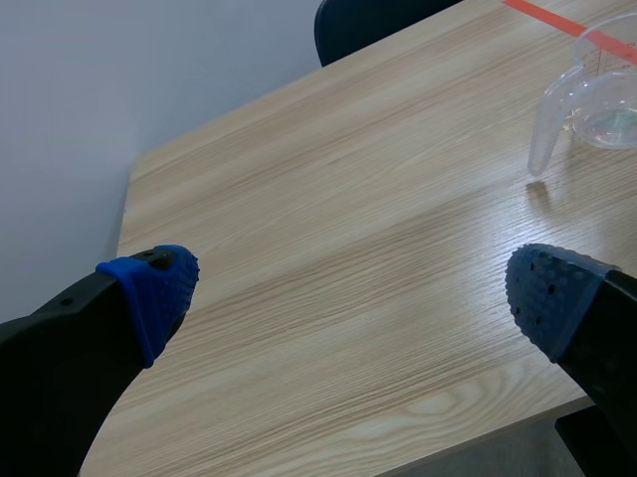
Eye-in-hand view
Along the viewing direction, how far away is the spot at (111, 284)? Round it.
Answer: Approx. 8 cm
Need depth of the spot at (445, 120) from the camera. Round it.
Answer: Approx. 46 cm
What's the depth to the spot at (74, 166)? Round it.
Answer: Approx. 58 cm
